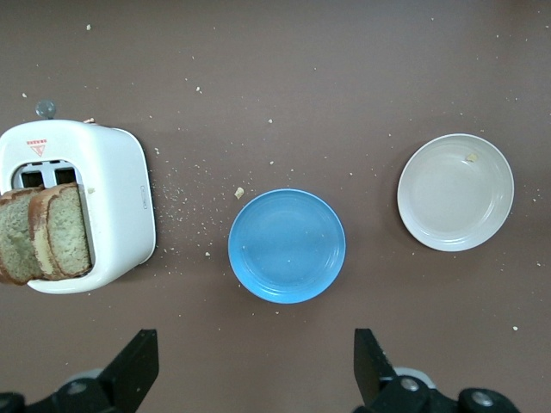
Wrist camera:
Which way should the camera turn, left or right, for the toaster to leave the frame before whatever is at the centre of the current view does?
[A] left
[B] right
B
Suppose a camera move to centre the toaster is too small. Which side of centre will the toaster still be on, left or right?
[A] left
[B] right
A
